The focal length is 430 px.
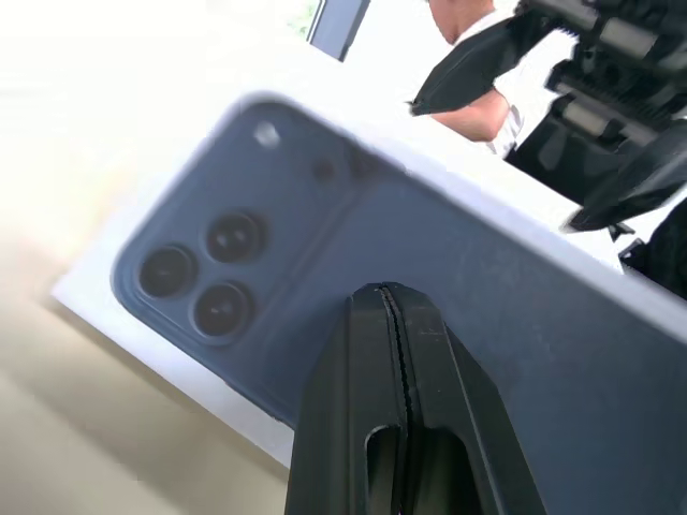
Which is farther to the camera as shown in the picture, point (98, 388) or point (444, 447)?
point (98, 388)

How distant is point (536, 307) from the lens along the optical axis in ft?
0.346

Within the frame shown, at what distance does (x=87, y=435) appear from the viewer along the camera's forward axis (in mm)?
101

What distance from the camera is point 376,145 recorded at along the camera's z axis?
0.118m

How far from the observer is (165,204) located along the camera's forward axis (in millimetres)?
112

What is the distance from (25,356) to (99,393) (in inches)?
0.85

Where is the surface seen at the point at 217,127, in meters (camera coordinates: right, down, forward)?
(-0.036, -0.038, 0.121)

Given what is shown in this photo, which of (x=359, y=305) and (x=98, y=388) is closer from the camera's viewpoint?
(x=359, y=305)

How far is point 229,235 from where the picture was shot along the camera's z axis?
0.362 ft

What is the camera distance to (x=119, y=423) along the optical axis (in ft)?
0.335

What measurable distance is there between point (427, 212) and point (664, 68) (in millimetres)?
122

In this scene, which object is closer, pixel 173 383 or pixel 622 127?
pixel 173 383

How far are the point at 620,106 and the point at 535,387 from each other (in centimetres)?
14.4

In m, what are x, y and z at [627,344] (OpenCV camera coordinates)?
(0.071, 0.021, 0.104)

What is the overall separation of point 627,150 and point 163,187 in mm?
189

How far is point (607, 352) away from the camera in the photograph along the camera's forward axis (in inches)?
4.07

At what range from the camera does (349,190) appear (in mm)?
113

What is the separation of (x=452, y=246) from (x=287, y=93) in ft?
0.213

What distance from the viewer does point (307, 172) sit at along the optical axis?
4.53 inches

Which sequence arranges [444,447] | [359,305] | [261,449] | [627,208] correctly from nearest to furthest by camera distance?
1. [444,447]
2. [359,305]
3. [261,449]
4. [627,208]

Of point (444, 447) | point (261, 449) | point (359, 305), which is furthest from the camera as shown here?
point (261, 449)

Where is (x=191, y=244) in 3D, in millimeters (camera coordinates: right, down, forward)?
(-39, -4, 110)
